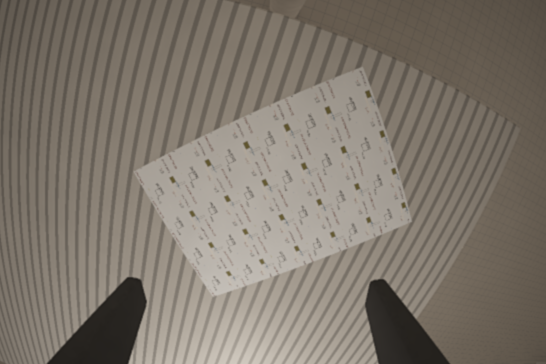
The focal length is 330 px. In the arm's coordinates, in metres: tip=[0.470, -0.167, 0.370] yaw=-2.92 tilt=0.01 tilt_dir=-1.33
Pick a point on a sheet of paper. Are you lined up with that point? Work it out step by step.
Sheet of paper: pixel (281, 185)
Where the gripper would land: (265, 120)
Error right in the image ≈ 0.019 m
Error up in the image ≈ -0.078 m
Image right, in the arm's axes = (cos(yaw), sin(yaw)) = (cos(-2.92), sin(-2.92)) = (-0.976, -0.220)
Image up, in the arm's axes = (-sin(yaw), cos(yaw)) = (0.220, -0.976)
Move = error right * image right + error up * image up = 0.019 * (-0.976, -0.220) + (-0.078) * (0.220, -0.976) = (-0.036, 0.072) m
New position = tip + move = (0.470, -0.167) + (-0.036, 0.072) = (0.434, -0.095) m
Length of the move = sqrt((-0.036)^2 + 0.072^2) = 0.080 m
Lined up (within 0.02 m)? 0.080 >= 0.02, so no
